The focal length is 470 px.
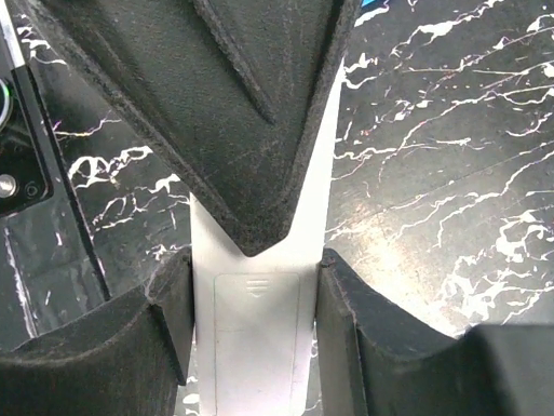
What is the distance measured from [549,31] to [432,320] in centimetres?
26.1

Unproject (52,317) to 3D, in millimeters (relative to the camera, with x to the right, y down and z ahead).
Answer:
(-190, 92, 397)

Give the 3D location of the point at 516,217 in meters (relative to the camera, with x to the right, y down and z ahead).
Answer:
(0.193, 0.008, 0.373)

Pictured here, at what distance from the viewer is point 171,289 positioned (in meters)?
0.11

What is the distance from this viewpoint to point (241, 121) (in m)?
0.09

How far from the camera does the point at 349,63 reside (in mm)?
400

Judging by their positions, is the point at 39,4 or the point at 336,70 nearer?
the point at 39,4

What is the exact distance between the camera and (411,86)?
1.288 ft

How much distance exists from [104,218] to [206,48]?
349 mm

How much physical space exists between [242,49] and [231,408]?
0.369 feet

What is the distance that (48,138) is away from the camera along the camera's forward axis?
41.5 cm

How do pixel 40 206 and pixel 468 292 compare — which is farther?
pixel 40 206

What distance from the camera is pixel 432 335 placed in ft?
0.25

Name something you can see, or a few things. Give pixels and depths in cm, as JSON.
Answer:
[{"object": "cover", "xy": [254, 363], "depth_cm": 14.0}, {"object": "remote", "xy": [320, 195], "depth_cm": 11.7}]

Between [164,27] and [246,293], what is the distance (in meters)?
0.07

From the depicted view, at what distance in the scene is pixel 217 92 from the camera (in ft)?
0.29

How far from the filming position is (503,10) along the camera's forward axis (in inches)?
15.49

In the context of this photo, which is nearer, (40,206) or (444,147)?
(444,147)
